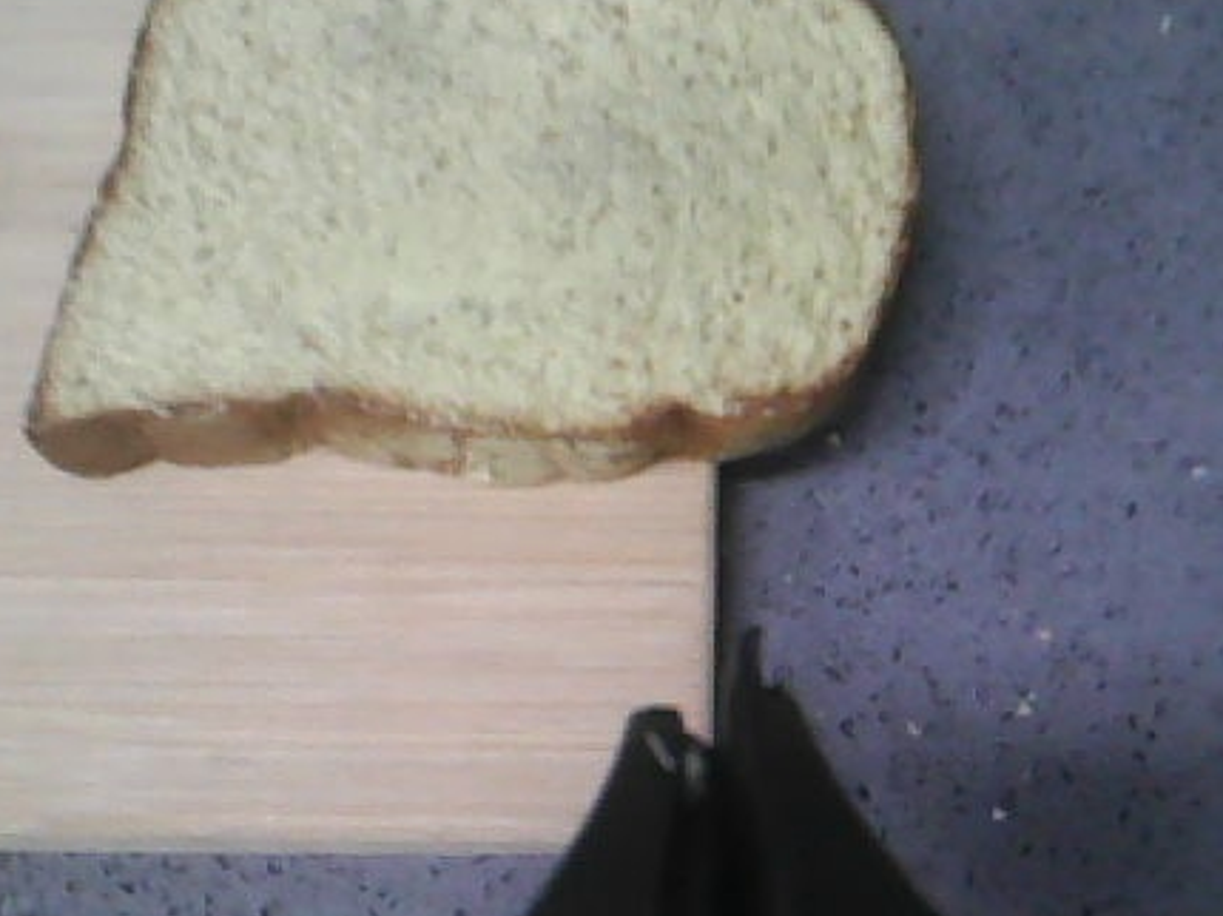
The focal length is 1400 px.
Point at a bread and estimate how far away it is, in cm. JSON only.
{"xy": [513, 203], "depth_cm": 24.0}
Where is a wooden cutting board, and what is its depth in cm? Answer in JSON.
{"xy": [317, 652], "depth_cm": 22.6}
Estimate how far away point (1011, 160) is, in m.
0.283
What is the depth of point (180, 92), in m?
0.254
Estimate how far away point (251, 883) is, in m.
0.226
